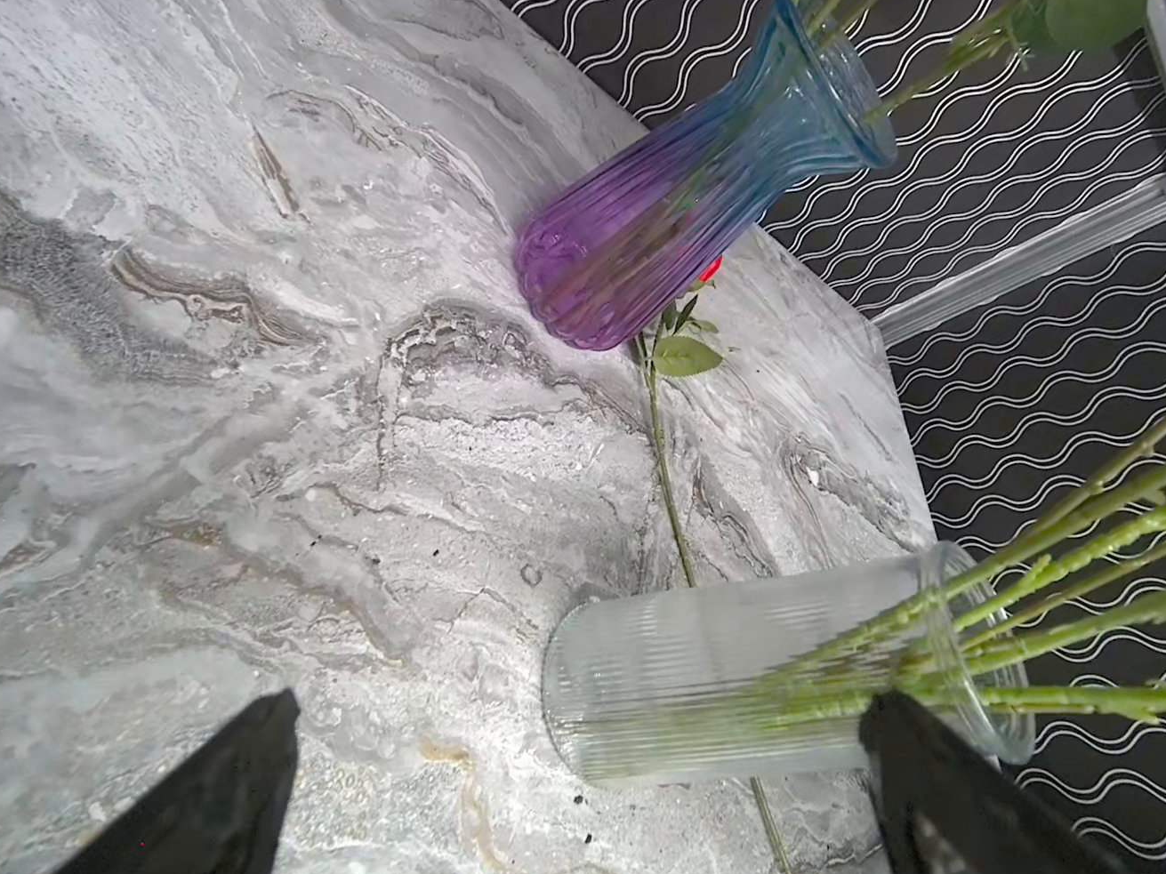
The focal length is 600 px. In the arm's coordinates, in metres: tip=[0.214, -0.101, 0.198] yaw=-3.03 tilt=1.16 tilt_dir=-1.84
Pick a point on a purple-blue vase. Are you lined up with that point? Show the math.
Purple-blue vase: pixel (639, 226)
Where the gripper would land, going straight down: (233, 767)
Gap right in the picture ≈ 0.120 m
Gap up in the picture ≈ 0.254 m
Picture right, in the arm's axes = (cos(yaw), sin(yaw)) = (cos(-3.03), sin(-3.03)) = (-0.994, -0.111)
Picture up, in the arm's axes = (-sin(yaw), cos(yaw)) = (0.111, -0.994)
Move = gap right × picture right + gap up × picture up = 0.120 × (-0.994, -0.111) + 0.254 × (0.111, -0.994) = (-0.091, -0.266) m
Goal = tip + move = (0.214, -0.101) + (-0.091, -0.266) = (0.123, -0.367) m
Distance to move = √((-0.091)² + (-0.266)²) = 0.281 m
Lined up (within 0.02 m)? 0.281 ≥ 0.02, so no
